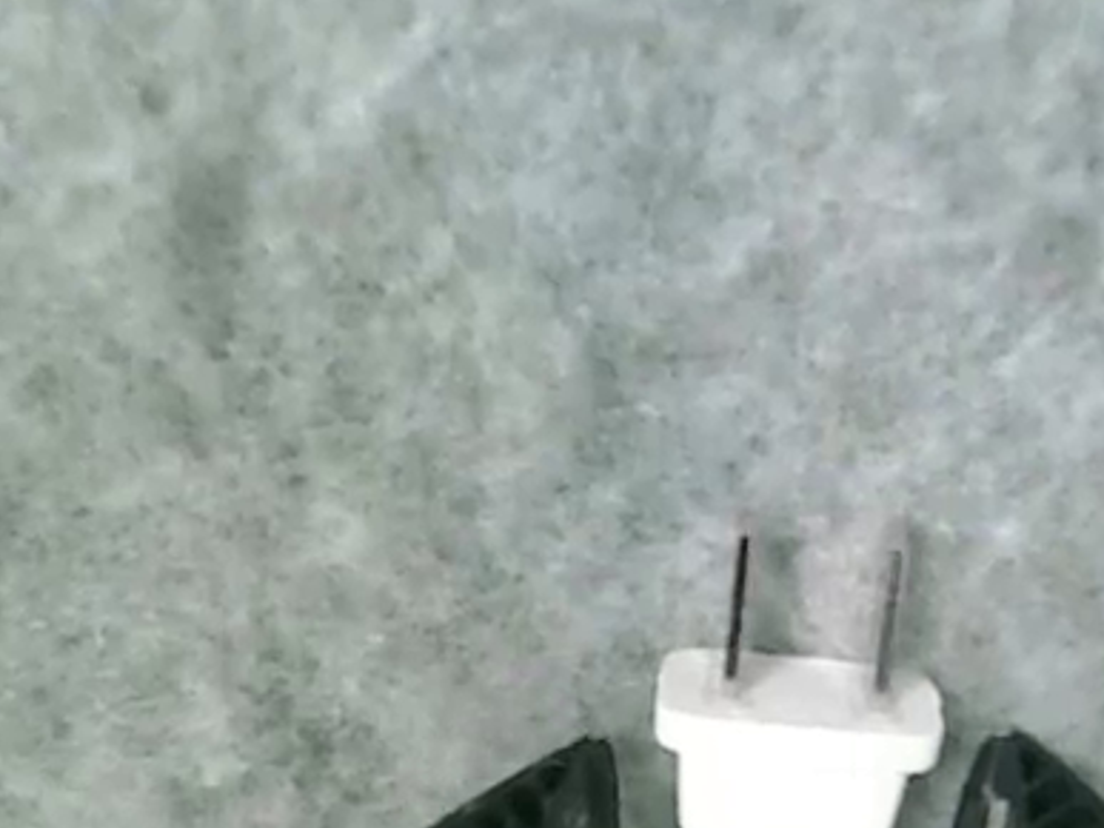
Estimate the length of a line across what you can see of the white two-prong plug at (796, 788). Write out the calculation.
Actual size ≈ 2.6 cm
Edges: (680, 811), (932, 763)
Size in pixels = √((932 - 680)² + (811 - 763)²) = 257 px
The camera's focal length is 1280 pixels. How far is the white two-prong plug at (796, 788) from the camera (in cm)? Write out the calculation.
Distance = focal length · actual size / size in pixels = 1280 · 2.6 / 257 = 12.9 cm
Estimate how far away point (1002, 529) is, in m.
0.127
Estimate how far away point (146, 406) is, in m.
0.132
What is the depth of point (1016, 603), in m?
0.130
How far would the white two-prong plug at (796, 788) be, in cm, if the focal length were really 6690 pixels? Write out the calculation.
Distance = focal length · actual size / size in pixels = 6690 · 2.6 / 257 = 67.7 cm
